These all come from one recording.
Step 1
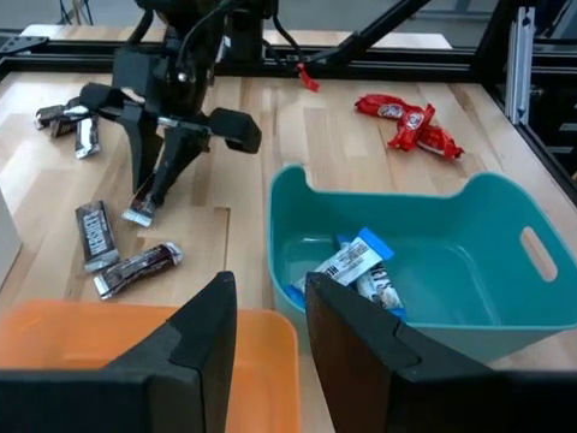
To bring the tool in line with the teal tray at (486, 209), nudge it right.
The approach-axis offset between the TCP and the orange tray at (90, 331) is 129 mm.
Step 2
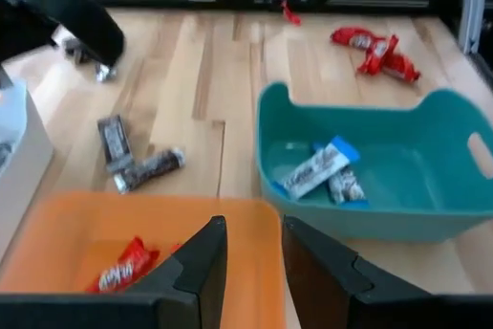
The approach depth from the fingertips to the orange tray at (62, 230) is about 125 mm.
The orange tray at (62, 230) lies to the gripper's left.
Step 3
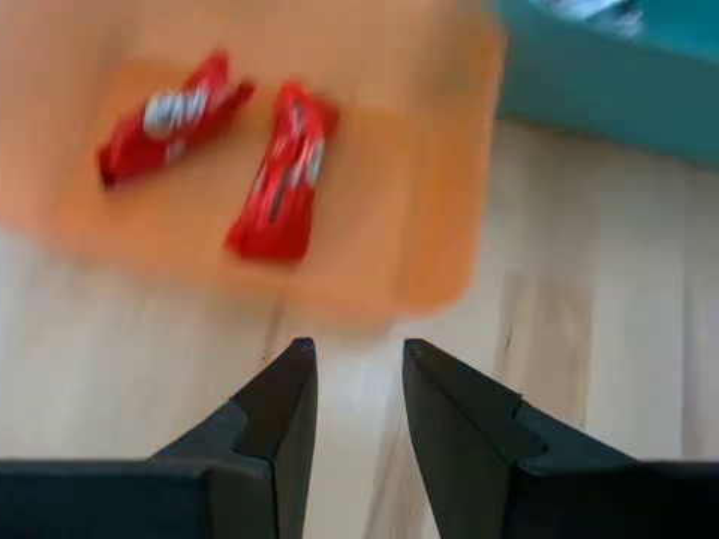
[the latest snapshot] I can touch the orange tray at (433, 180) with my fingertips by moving 42 mm right, 20 mm up and 127 mm forward.
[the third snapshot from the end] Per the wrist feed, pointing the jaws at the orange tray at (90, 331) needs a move down.
